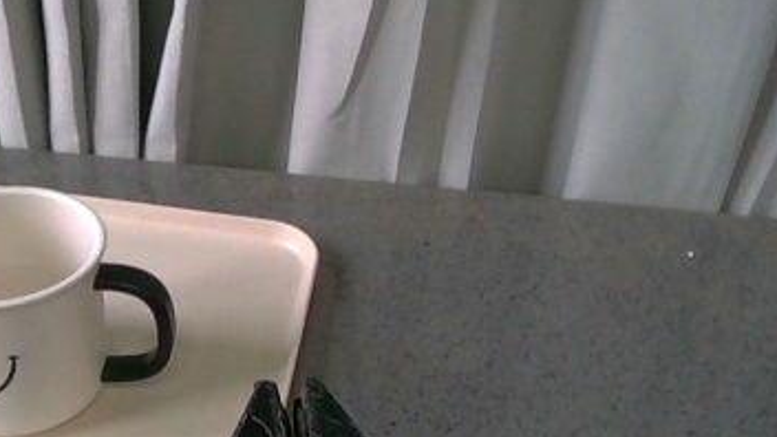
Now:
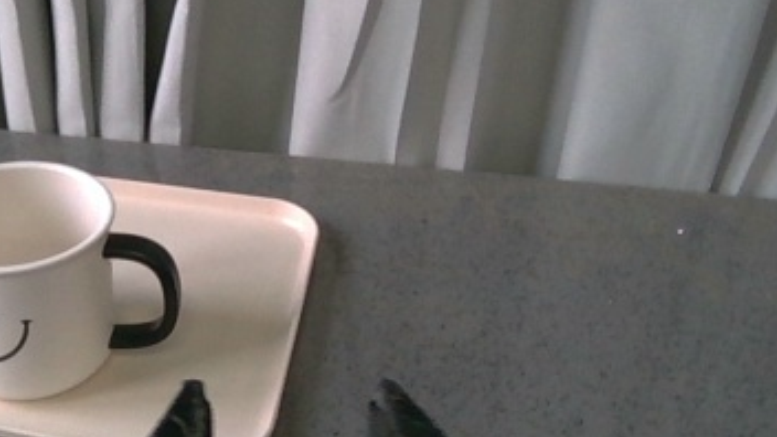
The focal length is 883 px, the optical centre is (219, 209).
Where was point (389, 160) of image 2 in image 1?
[391, 178]
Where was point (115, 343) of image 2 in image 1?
[108, 375]
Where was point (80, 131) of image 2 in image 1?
[73, 147]
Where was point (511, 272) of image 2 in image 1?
[516, 297]
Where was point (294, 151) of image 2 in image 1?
[293, 169]
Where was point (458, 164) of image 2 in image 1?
[461, 183]
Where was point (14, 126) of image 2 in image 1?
[6, 143]
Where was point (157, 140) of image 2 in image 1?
[153, 157]
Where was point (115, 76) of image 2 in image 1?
[109, 91]
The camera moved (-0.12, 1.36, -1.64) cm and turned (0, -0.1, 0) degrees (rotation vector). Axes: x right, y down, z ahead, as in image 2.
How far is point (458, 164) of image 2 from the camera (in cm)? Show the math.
Match in image 1: (461, 183)
Lens distortion: small
With the camera's turn undone = (461, 183) rotated by (0, 0.1, 0) degrees = (463, 183)
Parallax in y = 183 - 164 = 19 px
Pixels from centre = 183 - 209 = -26 px
Depth = (focal length * move down - pixels from centre * move ahead) / parallax = (883 * 1.36 - (-26) * (-1.64)) / 19 = (1200.88 - 42.64) / 19 = 1158.24 / 19 = 61.0 cm
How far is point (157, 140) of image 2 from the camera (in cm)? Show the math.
Match in image 1: (153, 157)
Lens distortion: small
With the camera's turn undone = (153, 157) rotated by (0, 0.1, 0) degrees = (155, 157)
Parallax in y = 157 - 140 = 17 px
Pixels from centre = 157 - 209 = -52 px
Depth = (focal length * move down - pixels from centre * move ahead) / parallax = (883 * 1.36 - (-52) * (-1.64)) / 17 = (1200.88 - 85.28) / 17 = 1115.6 / 17 = 65.6 cm
